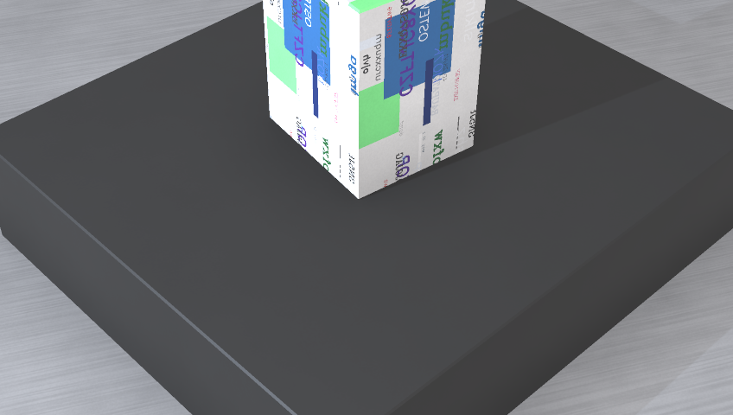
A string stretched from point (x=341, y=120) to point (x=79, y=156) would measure 11.7 cm.
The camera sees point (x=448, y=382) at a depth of 41.4 cm.
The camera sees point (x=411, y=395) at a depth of 39.9 cm.
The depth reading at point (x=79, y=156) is 49.5 cm.
